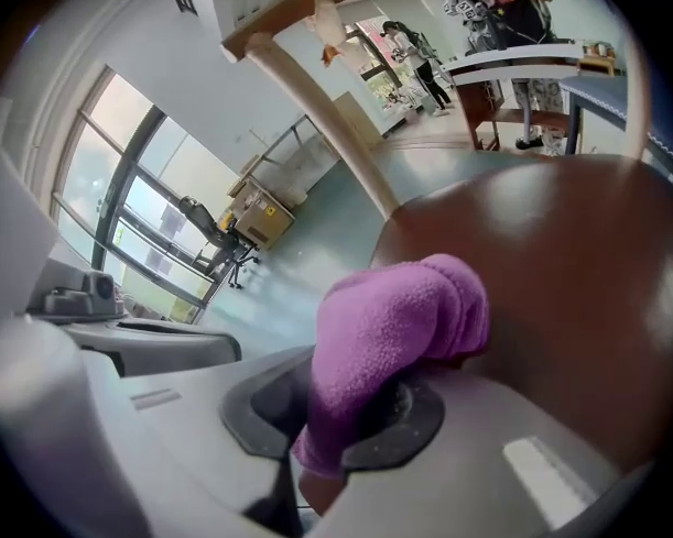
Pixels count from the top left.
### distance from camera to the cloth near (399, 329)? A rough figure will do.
6 cm

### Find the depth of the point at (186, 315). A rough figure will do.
280 cm

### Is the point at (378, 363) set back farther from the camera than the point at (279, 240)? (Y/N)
N

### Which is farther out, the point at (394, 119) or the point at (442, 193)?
the point at (394, 119)

